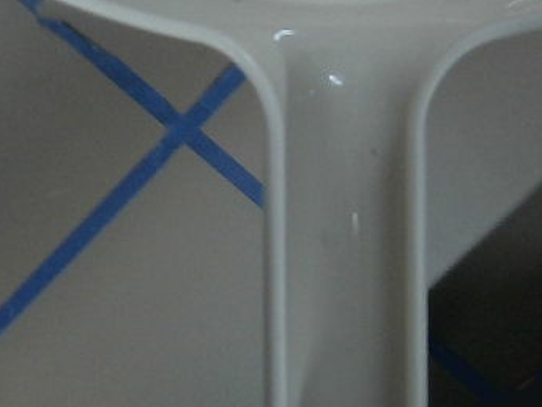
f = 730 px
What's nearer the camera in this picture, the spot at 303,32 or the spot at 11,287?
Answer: The spot at 303,32.
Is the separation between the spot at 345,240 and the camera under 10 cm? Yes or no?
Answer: No.
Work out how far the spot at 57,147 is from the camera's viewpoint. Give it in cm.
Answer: 34.6 cm.
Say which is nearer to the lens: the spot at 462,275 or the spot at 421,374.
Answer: The spot at 421,374.
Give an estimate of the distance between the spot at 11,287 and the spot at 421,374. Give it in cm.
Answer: 28.2 cm.
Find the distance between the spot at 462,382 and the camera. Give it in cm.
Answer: 40.3 cm.
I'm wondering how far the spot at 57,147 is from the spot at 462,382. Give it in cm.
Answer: 24.8 cm.
